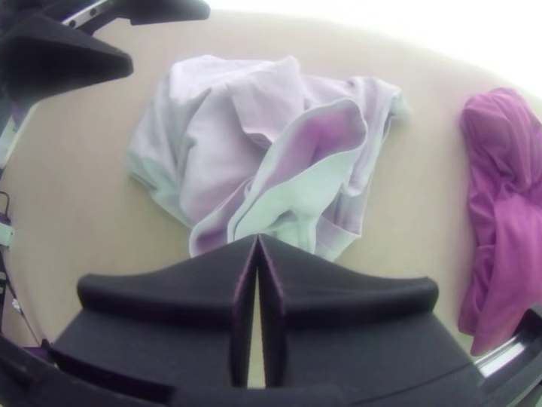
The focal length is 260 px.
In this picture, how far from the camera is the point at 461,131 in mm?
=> I'd estimate 233 millimetres.
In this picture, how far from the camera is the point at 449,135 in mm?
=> I'd estimate 237 millimetres.
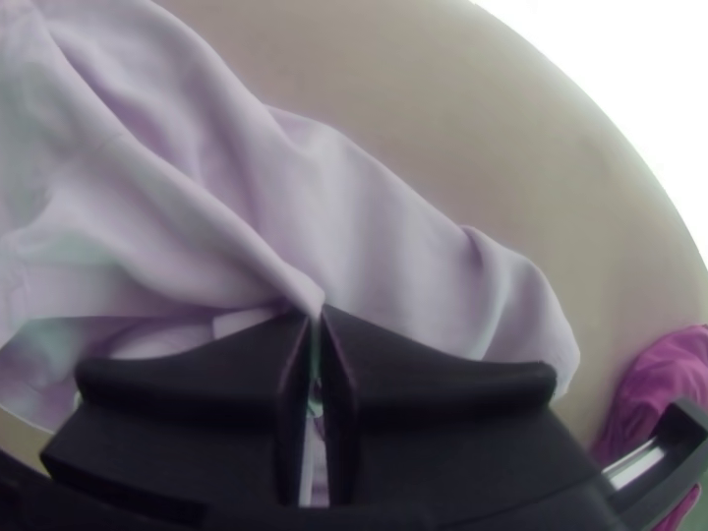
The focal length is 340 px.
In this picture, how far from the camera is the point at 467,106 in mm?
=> I'd estimate 157 millimetres.
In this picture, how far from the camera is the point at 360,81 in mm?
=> I'd estimate 155 millimetres.
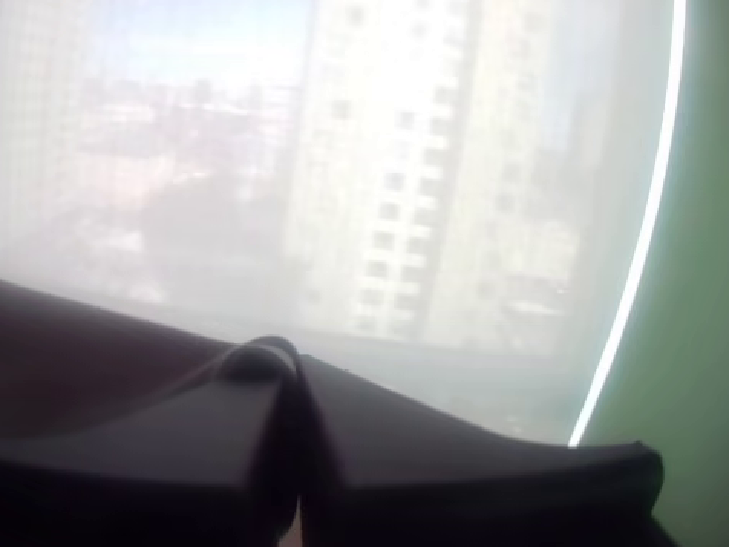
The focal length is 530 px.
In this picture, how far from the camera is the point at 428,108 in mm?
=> I'd estimate 585 millimetres.
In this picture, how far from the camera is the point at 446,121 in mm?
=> I'd estimate 590 millimetres.
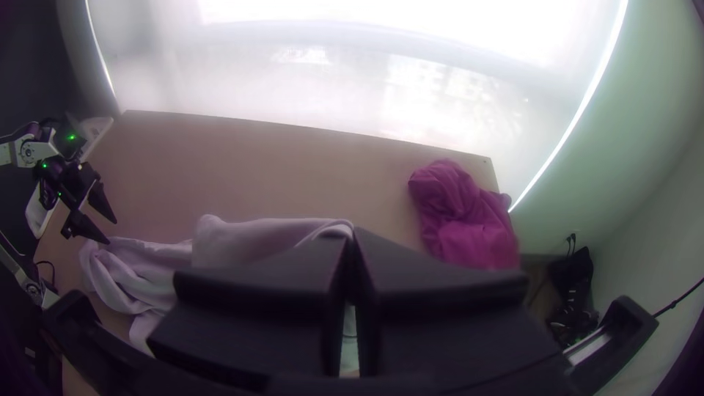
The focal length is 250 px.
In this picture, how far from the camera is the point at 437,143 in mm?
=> I'd estimate 752 millimetres.
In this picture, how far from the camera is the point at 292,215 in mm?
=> I'd estimate 425 millimetres.
